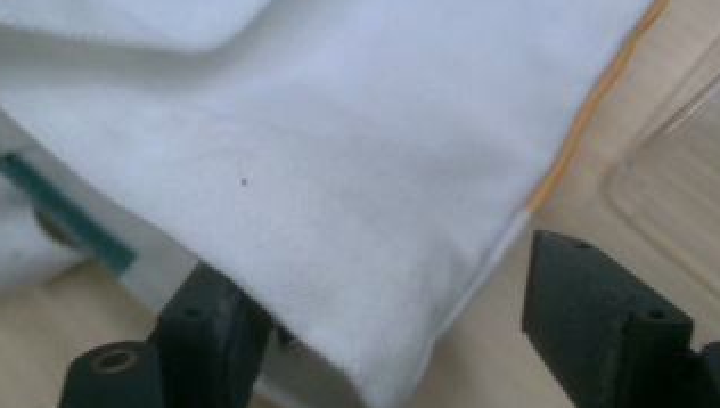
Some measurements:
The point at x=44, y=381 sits 11.6 centimeters from the camera.
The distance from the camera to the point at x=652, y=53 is 18.7 centimeters.
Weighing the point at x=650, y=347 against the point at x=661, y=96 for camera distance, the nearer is the point at x=650, y=347.
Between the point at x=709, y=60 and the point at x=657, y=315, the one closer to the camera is the point at x=657, y=315.
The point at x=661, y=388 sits 6.8 centimeters from the camera.
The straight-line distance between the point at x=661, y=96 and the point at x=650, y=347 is 14.2 centimeters.
